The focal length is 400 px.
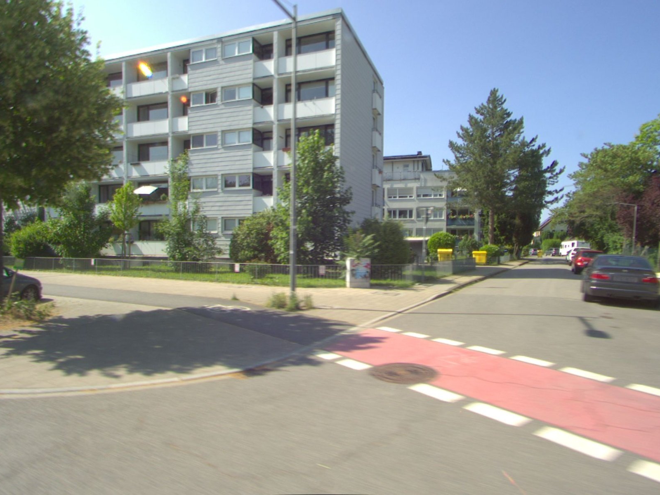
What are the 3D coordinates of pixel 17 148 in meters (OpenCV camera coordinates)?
(-6.11, -1.86, 7.84)

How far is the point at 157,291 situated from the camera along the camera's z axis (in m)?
12.8

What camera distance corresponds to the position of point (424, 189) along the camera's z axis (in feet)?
184

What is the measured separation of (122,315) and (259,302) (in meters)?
3.34

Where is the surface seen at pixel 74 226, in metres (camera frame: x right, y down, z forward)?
(-14.63, -1.15, 22.92)

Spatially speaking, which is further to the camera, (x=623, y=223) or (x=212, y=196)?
(x=623, y=223)

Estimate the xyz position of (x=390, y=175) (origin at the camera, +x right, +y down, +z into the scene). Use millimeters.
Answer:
(8453, -9679, 57337)

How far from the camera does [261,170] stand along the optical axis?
25.1 m

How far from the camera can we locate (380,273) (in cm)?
1714

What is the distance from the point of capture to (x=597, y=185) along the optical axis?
3690 centimetres

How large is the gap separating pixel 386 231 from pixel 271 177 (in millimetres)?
11429

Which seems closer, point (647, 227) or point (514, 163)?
point (647, 227)

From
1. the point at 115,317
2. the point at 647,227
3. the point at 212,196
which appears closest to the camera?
the point at 115,317

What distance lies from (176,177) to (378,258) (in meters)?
12.7

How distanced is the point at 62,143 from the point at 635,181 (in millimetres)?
41057

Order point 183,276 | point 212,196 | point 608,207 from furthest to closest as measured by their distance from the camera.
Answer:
point 608,207 → point 212,196 → point 183,276

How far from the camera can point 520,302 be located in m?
11.5

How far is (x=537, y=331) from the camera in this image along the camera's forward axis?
24.2 feet

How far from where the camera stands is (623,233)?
1288 inches

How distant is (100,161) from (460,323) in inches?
330

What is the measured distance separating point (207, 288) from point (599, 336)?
436 inches

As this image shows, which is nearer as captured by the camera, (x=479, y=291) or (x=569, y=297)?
(x=569, y=297)

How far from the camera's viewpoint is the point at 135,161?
28.4 metres
